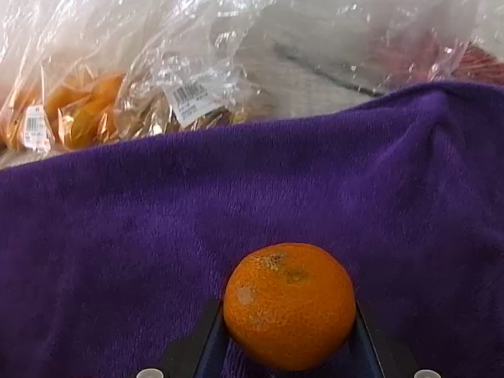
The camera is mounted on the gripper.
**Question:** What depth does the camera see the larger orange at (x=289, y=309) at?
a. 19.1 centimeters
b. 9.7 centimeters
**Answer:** b

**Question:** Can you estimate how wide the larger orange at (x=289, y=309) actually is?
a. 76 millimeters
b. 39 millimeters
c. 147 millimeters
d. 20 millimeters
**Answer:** b

